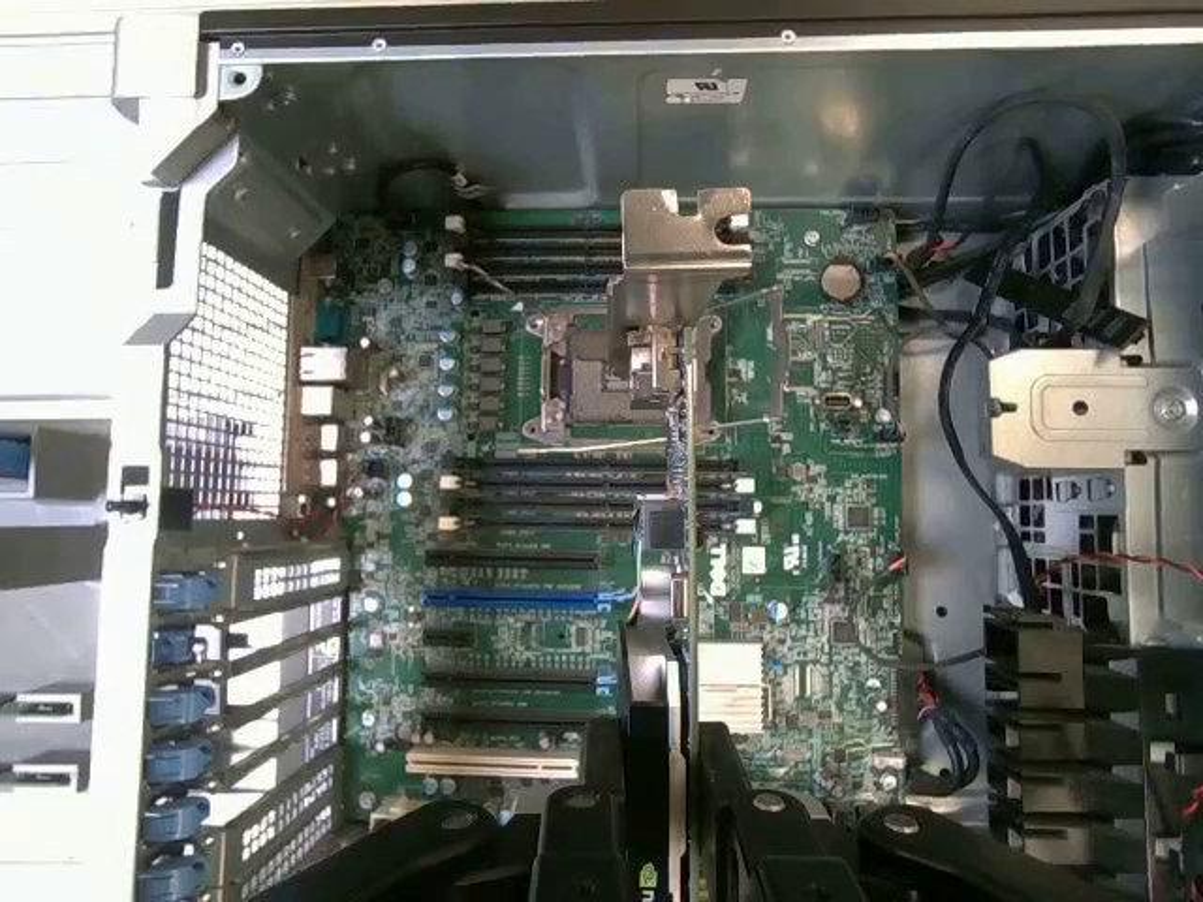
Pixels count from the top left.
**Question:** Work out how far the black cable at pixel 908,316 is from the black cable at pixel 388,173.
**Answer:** 274 millimetres

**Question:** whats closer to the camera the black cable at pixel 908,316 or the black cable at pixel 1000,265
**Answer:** the black cable at pixel 1000,265

